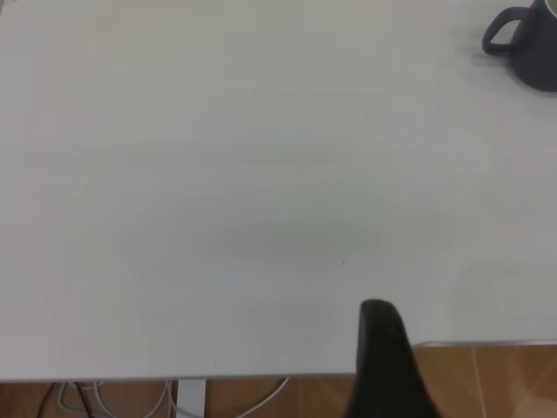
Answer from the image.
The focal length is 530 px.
Tell me the distance from the viewpoint to pixel (x=196, y=362). Measure in metres.
0.45 meters.

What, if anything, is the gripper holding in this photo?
Nothing visible

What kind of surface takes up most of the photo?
It is a plain, smooth white tabletop.

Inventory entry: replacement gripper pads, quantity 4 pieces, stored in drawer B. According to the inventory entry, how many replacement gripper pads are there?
4 pieces

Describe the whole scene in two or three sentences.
A mostly empty white tabletop fills the view, with a dark mug partly visible in the top right corner. A blurry dark gripper finger reaches in from the bottom edge. Below the table's edge, a brown floor and some cables can be seen.

Tell me how far into the scene pixel (x=212, y=192) sits, measured from the camera. Measure in metres.
0.53 meters.

Range to the cup @ (x=532, y=48) in metres?
0.54 meters.

